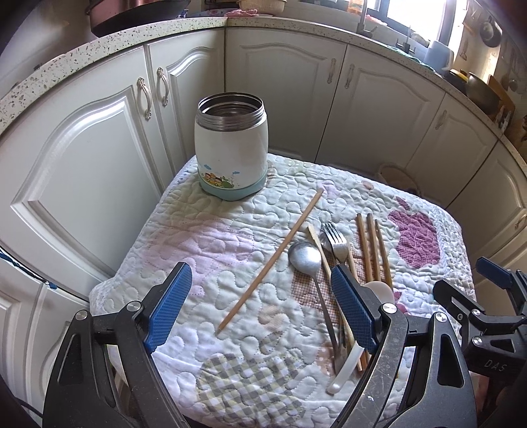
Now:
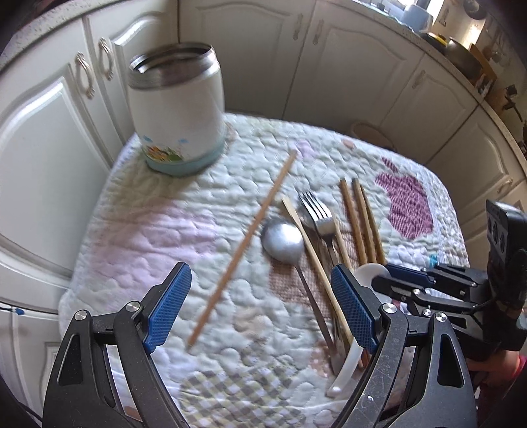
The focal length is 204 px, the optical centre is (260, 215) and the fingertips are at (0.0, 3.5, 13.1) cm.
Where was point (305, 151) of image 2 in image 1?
[330, 190]
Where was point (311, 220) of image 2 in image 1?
[329, 245]
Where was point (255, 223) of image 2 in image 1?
[285, 242]
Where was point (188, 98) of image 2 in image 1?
[242, 141]
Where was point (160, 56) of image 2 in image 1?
[220, 101]
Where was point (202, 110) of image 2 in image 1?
[251, 150]
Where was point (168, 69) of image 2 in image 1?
[229, 117]
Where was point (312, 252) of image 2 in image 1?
[327, 269]
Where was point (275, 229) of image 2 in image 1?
[300, 248]
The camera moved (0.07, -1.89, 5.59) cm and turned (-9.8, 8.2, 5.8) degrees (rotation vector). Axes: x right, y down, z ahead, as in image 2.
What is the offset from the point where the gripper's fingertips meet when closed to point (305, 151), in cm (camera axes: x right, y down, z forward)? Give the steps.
In image 1: (330, 190)
Lens distortion: small
Without the rotation = (330, 190) rotated by (9.8, -8.2, -5.8) degrees = (296, 150)
Disparity in x = 296 − 305 = -9 px, too small to triangulate
Depth by eye ≈ 25.4 cm
Right of the camera ≈ 6.0 cm
Down from the camera ≈ -8.4 cm
Offset = (right, down, depth) − fingertips = (6.0, -8.4, 25.4) − (0.0, 3.5, 13.1) = (6.0, -11.9, 12.3) cm
Between the fingers? no
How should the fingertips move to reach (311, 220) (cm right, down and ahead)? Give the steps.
In image 1: (329, 245)
Lens distortion: small
Without the rotation = (329, 245) rotated by (9.8, -8.2, -5.8) degrees = (298, 204)
Disparity in y = 204 − 220 = -16 px
Pixels from centre = 204 − 215 = -11 px
Depth = (focal length × move down − pixels from centre × move ahead) / disparity = (204 × (-1.89) − (-11) × 5.59) / (-16) = (-385.56 − (-61.49)) / (-16) = -324.07 / (-16) = 20.3 cm
Right of the camera = (x − centre x) × depth / focal length = (311 − 260) × 20.3 / 204 = 5.1 cm
Down from the camera = (y − centre y) × depth / focal length = (220 − 215) × 20.3 / 204 = 0.5 cm
Offset = (right, down, depth) − fingertips = (5.1, 0.5, 20.3) − (0.0, 3.5, 13.1) = (5.1, -3.0, 7.2) cm
Between the fingers? no
